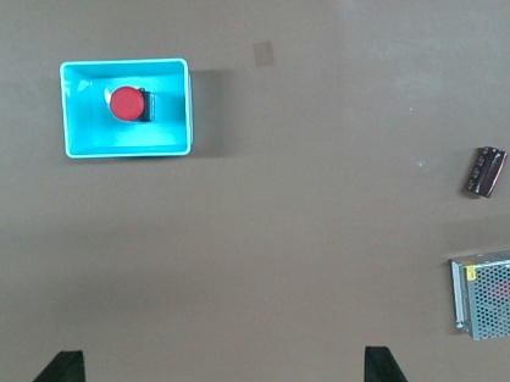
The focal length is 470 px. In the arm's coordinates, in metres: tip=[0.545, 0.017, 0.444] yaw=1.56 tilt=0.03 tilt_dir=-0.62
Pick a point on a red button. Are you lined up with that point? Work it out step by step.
Red button: at (127, 101)
Going straight down, the gripper lands at: (257, 188)
Gap right in the picture ≈ -0.140 m
Gap up in the picture ≈ 0.110 m
Picture right, in the arm's axes = (cos(yaw), sin(yaw)) = (cos(1.56), sin(1.56)) = (0.011, 1.000)
Picture up, in the arm's axes = (-sin(yaw), cos(yaw)) = (-1.000, 0.011)
Move = gap right · picture right + gap up · picture up = -0.140 · (0.011, 1.000) + 0.110 · (-1.000, 0.011) = (-0.112, -0.139) m
Goal = tip + move = (0.545, 0.017) + (-0.112, -0.139) = (0.433, -0.122) m
Distance to move = √((-0.112)² + (-0.139)²) = 0.179 m
Lined up (within 0.02 m)? 0.179 ≥ 0.02, so no
